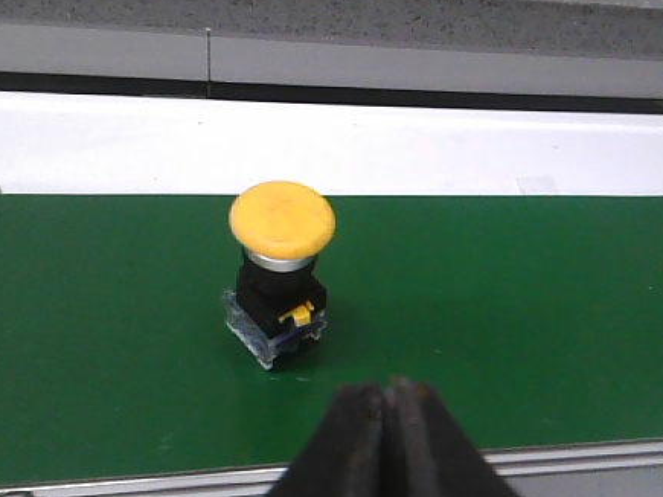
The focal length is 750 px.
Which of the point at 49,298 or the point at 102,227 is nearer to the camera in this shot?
the point at 49,298

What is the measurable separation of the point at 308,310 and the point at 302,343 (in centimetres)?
3.4

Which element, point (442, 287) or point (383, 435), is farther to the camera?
point (442, 287)

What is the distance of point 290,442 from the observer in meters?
0.29

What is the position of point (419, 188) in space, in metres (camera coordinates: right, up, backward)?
(0.059, 0.040, -0.499)

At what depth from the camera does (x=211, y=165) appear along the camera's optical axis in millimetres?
493

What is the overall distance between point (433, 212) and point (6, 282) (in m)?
0.20

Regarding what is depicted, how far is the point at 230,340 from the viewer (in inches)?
12.65

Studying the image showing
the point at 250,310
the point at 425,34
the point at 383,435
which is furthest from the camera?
the point at 425,34

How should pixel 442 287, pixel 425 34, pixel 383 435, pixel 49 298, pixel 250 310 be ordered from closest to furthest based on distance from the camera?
pixel 383 435 → pixel 250 310 → pixel 49 298 → pixel 442 287 → pixel 425 34

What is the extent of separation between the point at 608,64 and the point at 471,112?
0.353 feet

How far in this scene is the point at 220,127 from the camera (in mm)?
518

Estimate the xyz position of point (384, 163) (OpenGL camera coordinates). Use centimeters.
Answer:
(3.7, 5.8, -51.3)

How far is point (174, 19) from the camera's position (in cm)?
48.4

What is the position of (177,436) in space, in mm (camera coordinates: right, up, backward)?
(-58, -72, -289)

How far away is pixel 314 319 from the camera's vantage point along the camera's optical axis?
30.2 cm

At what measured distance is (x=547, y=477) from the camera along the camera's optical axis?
0.37 m

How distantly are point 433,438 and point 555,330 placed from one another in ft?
0.86

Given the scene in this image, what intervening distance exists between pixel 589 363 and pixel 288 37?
0.979 ft

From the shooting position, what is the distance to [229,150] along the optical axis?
1.652 feet

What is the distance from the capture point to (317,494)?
82 mm

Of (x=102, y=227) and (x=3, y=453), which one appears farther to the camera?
(x=102, y=227)

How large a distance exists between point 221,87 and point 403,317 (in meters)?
0.28
